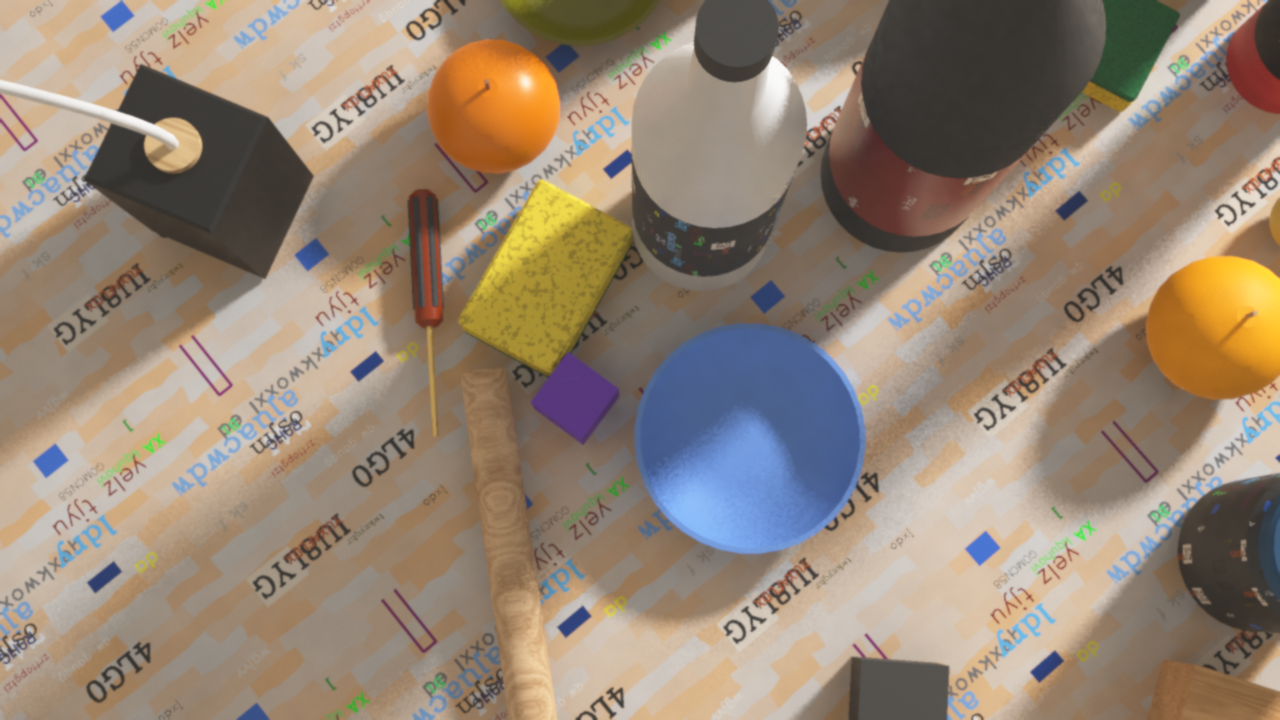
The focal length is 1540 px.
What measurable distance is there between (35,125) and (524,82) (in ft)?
0.93

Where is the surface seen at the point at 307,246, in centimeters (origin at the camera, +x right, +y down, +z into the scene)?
(-18.3, -6.2, 84.6)

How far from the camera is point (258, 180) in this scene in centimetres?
76.6

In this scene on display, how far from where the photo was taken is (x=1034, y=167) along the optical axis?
85.4 cm

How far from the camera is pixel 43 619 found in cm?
81.5

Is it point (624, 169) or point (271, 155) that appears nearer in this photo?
point (271, 155)

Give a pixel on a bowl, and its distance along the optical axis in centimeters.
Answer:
(750, 438), 82.7 centimeters

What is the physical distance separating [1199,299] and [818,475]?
214 millimetres

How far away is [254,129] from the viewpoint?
0.74 m

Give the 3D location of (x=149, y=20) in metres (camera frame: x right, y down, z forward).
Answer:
(-0.276, -0.191, 0.864)

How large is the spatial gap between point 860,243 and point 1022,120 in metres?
0.24

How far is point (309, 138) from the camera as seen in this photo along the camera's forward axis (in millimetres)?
855

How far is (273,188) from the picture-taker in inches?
31.20

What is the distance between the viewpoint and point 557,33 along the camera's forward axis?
0.85m

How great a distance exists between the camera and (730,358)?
0.83 meters

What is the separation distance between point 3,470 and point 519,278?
29.7 centimetres

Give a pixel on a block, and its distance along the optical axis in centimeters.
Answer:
[575, 398], 80.1 centimeters
